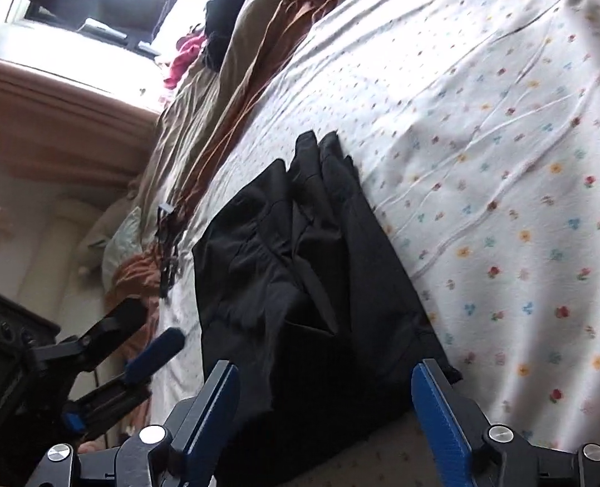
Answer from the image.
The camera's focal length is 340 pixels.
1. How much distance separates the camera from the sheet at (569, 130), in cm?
Around 14.7 cm.
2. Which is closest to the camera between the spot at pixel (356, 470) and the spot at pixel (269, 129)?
The spot at pixel (356, 470).
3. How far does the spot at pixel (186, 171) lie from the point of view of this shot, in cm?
Around 103.9 cm.
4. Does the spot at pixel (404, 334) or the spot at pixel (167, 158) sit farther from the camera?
The spot at pixel (167, 158).
